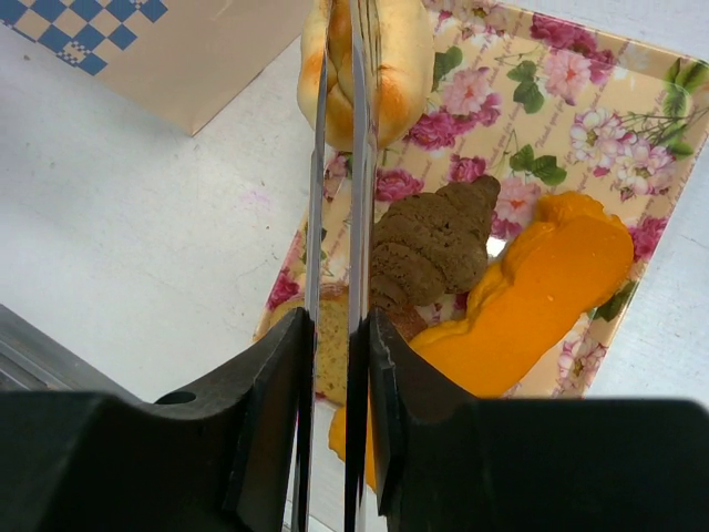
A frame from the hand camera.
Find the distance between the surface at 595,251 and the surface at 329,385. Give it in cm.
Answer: Roughly 18.5 cm.
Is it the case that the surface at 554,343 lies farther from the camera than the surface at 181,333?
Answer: No.
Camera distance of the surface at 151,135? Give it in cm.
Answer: Roughly 36.1 cm.
